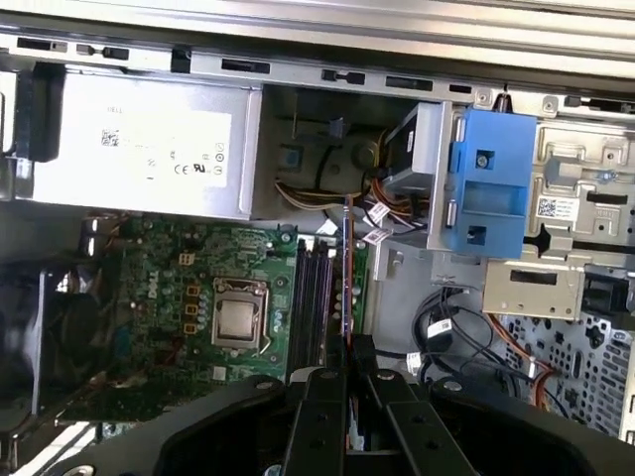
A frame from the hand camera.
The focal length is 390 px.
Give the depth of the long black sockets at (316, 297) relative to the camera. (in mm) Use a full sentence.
The long black sockets at (316, 297) appears at a camera distance of 371 mm.
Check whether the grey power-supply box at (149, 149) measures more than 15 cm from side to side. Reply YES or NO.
NO
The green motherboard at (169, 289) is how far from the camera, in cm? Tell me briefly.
The green motherboard at (169, 289) sits 37 cm from the camera.
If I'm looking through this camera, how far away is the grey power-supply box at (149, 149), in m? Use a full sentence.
In camera coordinates, the grey power-supply box at (149, 149) has a depth of 0.23 m.
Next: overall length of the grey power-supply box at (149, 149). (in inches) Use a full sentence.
Physically, the grey power-supply box at (149, 149) is about 5 in in length.
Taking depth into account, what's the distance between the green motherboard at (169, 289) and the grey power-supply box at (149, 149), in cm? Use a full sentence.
The green motherboard at (169, 289) and the grey power-supply box at (149, 149) sit about 18 cm from each other.
